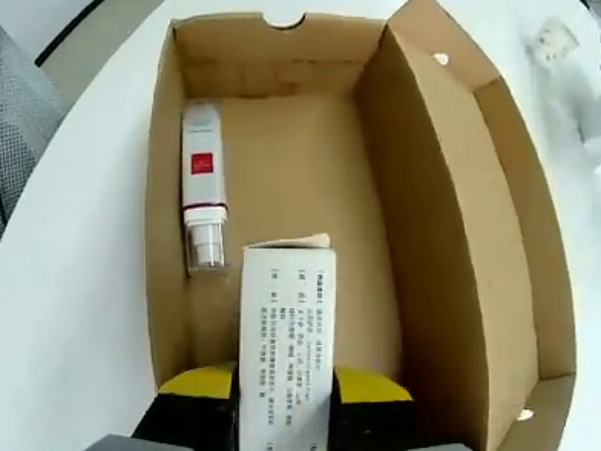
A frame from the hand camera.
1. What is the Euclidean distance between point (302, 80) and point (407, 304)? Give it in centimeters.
18.9 centimeters.
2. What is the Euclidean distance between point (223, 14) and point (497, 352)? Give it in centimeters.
26.3 centimeters.
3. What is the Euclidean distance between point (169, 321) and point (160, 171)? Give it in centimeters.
7.5 centimeters.
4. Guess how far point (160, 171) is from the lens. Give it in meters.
0.152 meters.
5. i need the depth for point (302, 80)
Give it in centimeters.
24.3 centimeters.
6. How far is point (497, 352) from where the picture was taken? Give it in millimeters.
147 millimeters.
